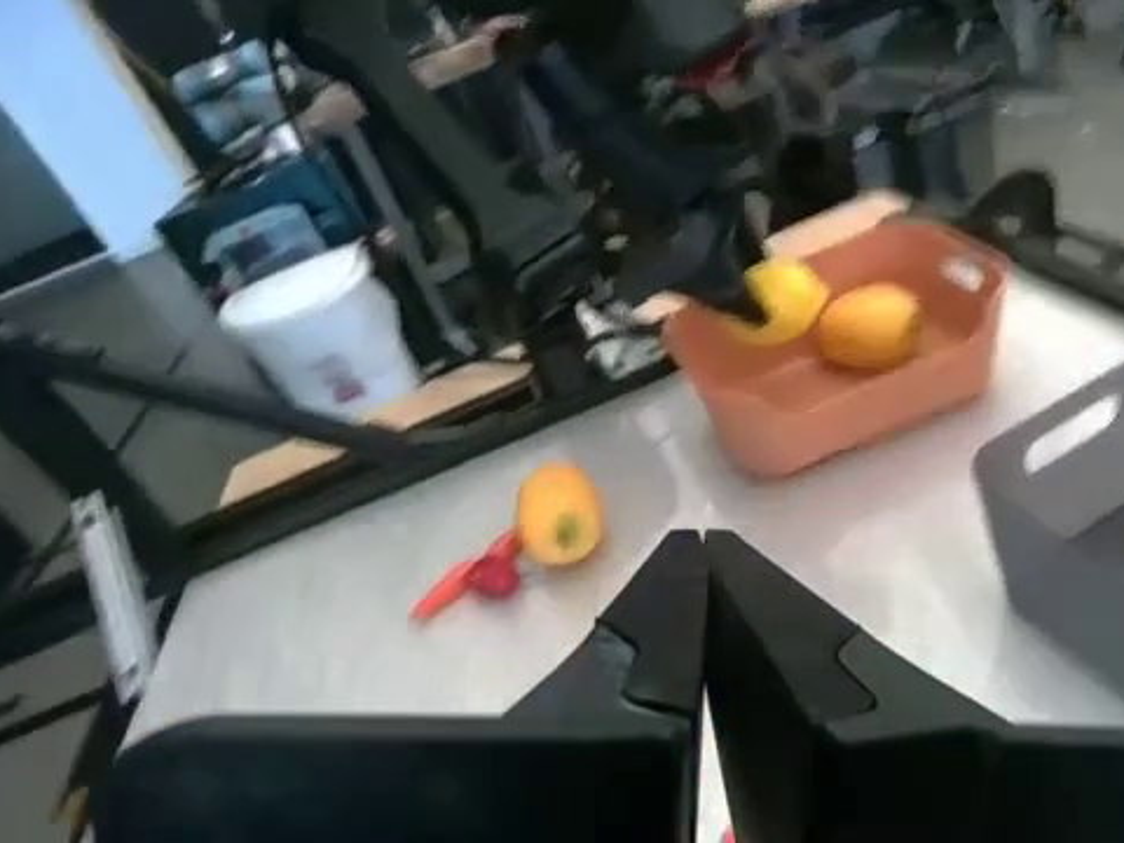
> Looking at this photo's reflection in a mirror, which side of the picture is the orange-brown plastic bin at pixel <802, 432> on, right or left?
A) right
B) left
B
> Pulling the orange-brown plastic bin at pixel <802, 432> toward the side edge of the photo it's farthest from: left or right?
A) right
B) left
B
